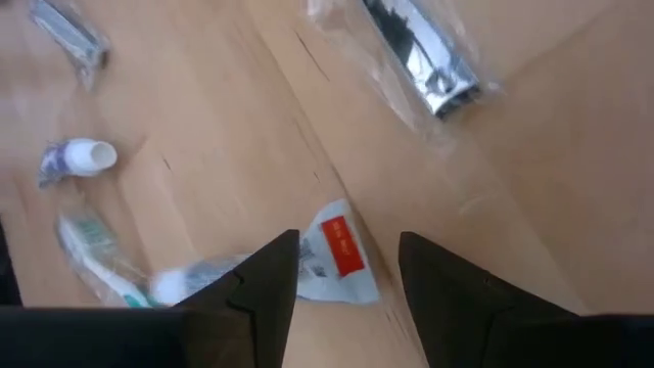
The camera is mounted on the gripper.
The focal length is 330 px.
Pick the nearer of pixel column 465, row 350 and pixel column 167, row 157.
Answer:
pixel column 465, row 350
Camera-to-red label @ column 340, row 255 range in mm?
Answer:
123mm
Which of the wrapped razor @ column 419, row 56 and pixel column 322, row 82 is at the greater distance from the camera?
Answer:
pixel column 322, row 82
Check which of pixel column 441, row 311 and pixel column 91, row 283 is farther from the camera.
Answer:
pixel column 91, row 283
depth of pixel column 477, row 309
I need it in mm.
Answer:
63mm
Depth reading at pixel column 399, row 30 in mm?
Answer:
102mm
